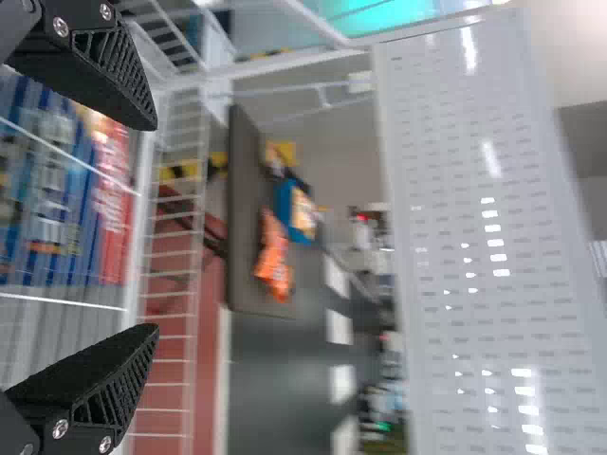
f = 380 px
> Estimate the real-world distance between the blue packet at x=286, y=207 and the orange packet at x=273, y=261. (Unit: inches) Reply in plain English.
A string stretched from the blue packet at x=286, y=207 to the orange packet at x=273, y=261 would measure 12.4 inches.
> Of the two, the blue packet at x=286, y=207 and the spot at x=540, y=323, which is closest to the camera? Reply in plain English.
The nearer to the camera, of the blue packet at x=286, y=207 and the spot at x=540, y=323, is the spot at x=540, y=323.
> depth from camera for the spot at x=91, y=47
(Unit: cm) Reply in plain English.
The spot at x=91, y=47 is at a depth of 10.4 centimeters.
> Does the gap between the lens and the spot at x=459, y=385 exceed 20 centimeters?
Yes.
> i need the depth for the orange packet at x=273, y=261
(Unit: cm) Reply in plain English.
Measured from the camera, the orange packet at x=273, y=261 is 143.4 centimeters away.
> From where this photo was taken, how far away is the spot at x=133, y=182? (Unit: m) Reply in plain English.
Seen from the camera, the spot at x=133, y=182 lies at a depth of 0.538 meters.
